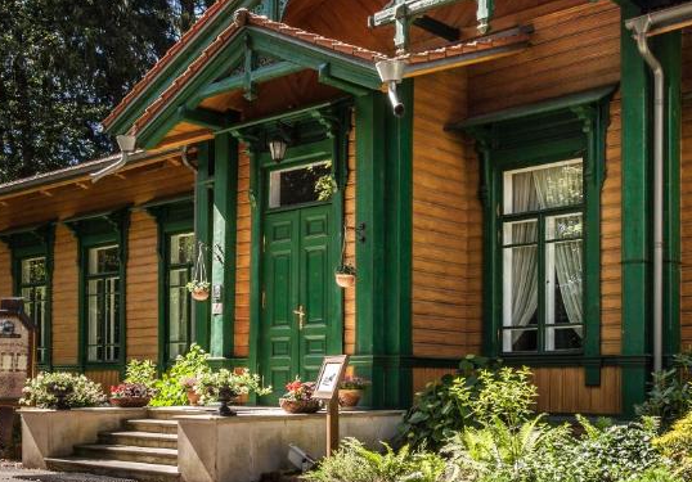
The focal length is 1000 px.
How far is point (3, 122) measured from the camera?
23.3 meters

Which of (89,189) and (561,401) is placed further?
(89,189)

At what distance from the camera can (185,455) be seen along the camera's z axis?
9.56 metres

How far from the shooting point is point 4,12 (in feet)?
77.7

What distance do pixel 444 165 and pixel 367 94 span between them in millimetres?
1206

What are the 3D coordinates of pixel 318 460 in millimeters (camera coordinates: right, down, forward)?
(-257, 2063, 9599)

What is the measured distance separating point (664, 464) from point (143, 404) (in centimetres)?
668

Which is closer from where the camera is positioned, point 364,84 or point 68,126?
point 364,84

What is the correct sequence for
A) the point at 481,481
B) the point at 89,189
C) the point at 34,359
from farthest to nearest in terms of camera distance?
the point at 89,189 → the point at 34,359 → the point at 481,481

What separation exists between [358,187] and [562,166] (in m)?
2.23

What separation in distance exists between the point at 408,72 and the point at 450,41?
2141mm

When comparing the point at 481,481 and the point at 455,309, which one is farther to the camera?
the point at 455,309

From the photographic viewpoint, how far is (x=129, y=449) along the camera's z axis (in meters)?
10.8

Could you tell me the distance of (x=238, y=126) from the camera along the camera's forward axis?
1234 centimetres

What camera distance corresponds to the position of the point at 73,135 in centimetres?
2469

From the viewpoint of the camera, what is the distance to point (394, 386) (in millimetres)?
10445

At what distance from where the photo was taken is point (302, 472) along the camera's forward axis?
9.48 metres

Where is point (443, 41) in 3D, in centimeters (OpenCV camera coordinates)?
(115, -237, 1169)

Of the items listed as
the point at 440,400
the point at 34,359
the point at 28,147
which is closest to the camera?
the point at 440,400

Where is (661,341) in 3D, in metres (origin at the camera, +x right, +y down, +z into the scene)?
(2.94, 0.93, 9.29)

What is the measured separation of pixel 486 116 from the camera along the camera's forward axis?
10935 millimetres

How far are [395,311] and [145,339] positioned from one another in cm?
733

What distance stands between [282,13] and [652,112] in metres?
4.95
